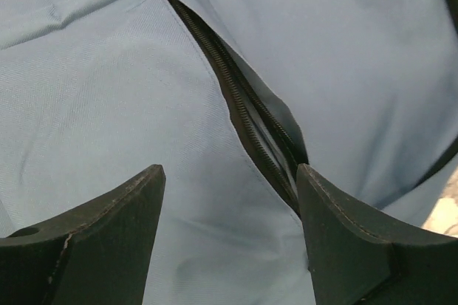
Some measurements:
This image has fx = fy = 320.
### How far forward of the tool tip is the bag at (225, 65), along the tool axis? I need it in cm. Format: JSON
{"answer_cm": 7.2}

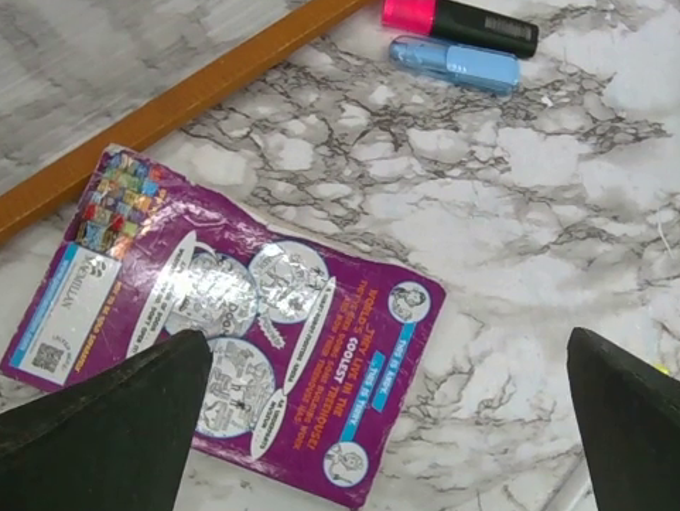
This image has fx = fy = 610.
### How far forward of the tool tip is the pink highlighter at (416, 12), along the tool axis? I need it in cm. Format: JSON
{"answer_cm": 29.4}

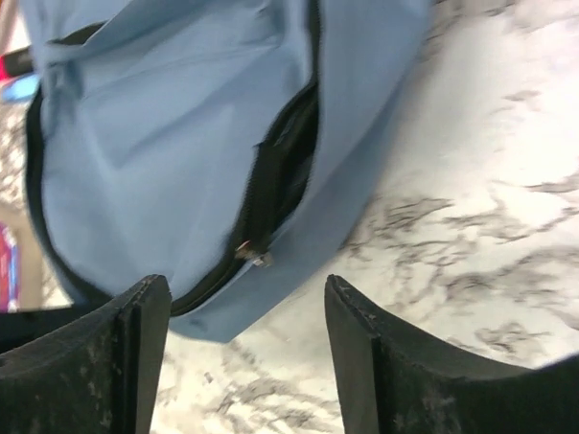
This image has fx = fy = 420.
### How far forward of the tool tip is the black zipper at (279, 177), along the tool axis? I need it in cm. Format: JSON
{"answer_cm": 6.1}

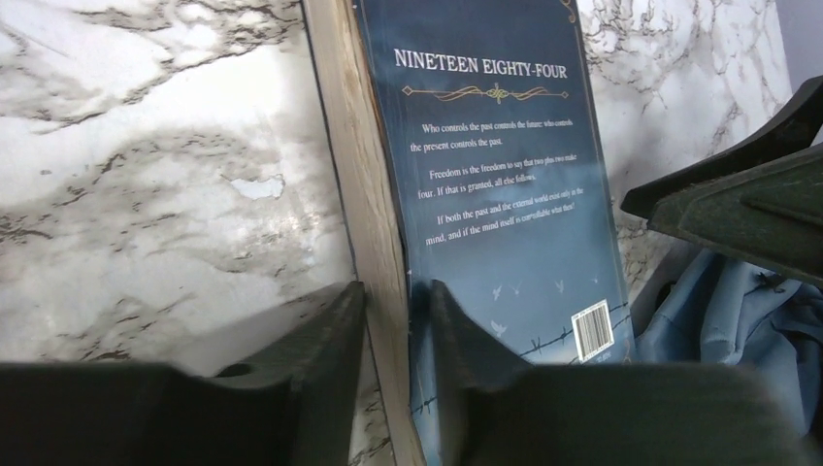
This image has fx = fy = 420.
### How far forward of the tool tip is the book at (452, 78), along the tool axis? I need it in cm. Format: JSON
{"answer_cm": 6.7}

